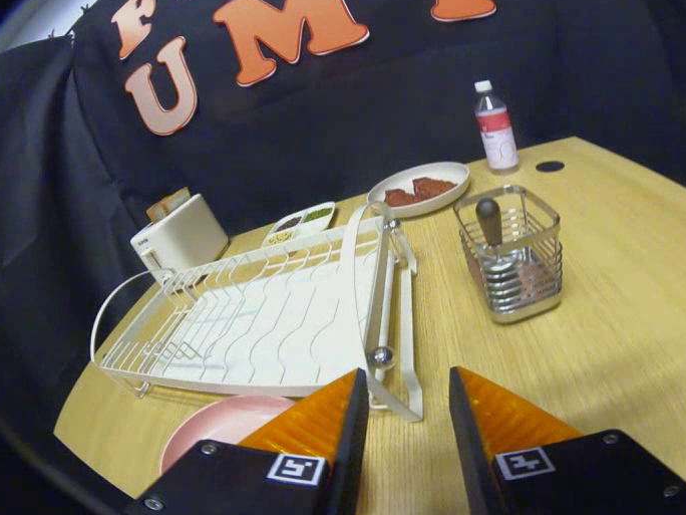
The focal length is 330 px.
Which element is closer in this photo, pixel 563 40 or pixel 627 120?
pixel 563 40

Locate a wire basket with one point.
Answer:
(511, 262)

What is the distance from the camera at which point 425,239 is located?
0.426 meters

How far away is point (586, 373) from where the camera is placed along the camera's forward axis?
16.2cm

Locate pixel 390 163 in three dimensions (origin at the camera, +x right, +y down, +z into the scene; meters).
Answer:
(0.105, -0.250, 0.726)

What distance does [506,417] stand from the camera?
9.0 cm

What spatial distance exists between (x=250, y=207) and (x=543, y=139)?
2.547ft

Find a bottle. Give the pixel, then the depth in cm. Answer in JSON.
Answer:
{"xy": [495, 127], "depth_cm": 46.4}

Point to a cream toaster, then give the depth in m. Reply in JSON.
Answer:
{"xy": [181, 236], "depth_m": 0.603}

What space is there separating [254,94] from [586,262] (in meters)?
0.773

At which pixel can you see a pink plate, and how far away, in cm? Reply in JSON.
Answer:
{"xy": [216, 427], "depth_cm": 24.6}

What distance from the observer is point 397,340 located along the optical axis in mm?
279

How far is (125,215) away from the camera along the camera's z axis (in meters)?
0.918

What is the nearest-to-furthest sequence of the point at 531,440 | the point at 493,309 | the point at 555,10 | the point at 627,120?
1. the point at 531,440
2. the point at 493,309
3. the point at 555,10
4. the point at 627,120

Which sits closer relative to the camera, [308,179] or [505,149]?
[505,149]

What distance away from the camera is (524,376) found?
18.9 centimetres

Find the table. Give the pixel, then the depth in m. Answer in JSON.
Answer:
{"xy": [653, 316], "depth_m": 0.160}

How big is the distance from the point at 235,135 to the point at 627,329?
34.23 inches

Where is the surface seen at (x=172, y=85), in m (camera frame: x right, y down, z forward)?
(-0.499, -0.514, 0.693)

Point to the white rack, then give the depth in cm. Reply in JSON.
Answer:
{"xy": [256, 321], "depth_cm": 40.1}

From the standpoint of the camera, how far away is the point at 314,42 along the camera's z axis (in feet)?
1.909

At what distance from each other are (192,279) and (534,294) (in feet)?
1.623

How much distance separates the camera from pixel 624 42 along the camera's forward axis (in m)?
0.380
